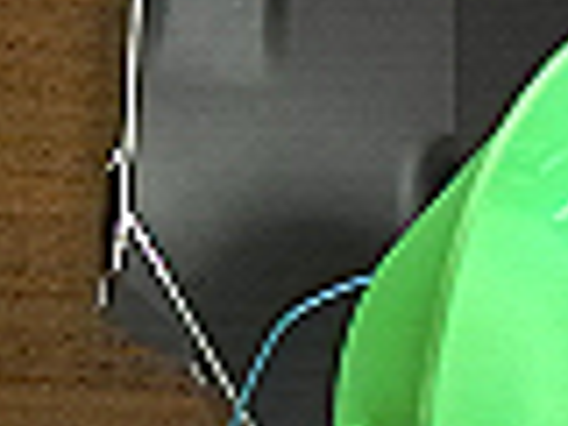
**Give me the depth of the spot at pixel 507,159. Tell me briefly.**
0.187 m.

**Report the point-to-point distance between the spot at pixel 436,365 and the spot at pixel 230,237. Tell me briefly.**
Roughly 0.289 m in a straight line.

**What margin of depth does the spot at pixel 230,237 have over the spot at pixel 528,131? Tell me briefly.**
by 0.241 m

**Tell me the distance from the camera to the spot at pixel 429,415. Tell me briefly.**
I'd estimate 0.131 m.

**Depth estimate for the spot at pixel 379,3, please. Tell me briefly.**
Roughly 0.459 m from the viewpoint.

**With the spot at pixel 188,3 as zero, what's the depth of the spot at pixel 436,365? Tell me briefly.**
-0.299 m, approximately.

